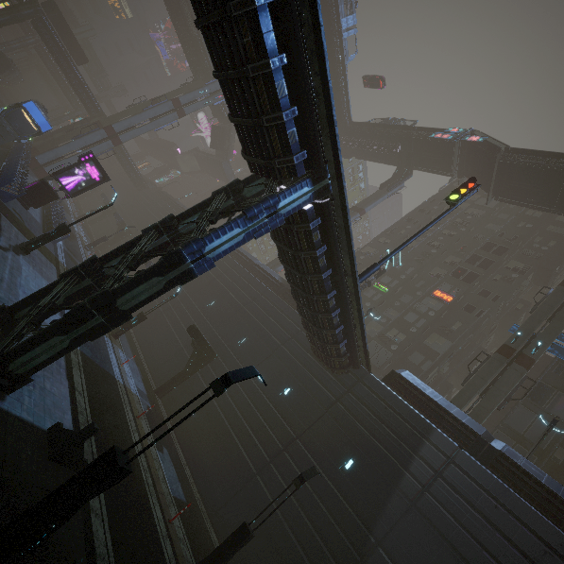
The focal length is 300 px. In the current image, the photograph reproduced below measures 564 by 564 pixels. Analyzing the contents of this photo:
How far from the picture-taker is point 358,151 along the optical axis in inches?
1962

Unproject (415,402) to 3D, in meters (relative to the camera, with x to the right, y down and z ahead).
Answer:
(7.89, 7.16, 17.57)

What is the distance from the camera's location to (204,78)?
52085mm

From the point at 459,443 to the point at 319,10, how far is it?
1886 centimetres

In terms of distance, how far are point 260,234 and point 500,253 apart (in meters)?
37.3

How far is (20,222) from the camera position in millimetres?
19256

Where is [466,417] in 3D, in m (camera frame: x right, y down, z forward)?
(10.25, 7.52, 16.45)

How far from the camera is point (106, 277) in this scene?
11.0 m

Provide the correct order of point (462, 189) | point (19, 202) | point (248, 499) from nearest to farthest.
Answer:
point (248, 499) → point (462, 189) → point (19, 202)

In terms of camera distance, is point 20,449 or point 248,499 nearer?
point 20,449

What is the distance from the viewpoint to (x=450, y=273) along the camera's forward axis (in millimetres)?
35925

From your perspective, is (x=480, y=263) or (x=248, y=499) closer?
(x=248, y=499)

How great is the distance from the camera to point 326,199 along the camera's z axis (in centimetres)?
1165

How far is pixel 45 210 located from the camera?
87.4ft

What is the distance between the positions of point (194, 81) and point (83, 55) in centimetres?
1874

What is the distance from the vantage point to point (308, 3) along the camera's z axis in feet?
26.6

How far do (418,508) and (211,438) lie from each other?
11933mm

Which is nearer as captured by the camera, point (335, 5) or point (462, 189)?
point (462, 189)

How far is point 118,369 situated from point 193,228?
1128 centimetres

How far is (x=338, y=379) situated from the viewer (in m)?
19.2

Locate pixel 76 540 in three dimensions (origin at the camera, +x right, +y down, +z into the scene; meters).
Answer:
(-4.94, 6.22, 7.23)

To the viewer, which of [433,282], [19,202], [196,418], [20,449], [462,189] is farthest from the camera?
[433,282]

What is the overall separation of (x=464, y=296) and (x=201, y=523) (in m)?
33.0
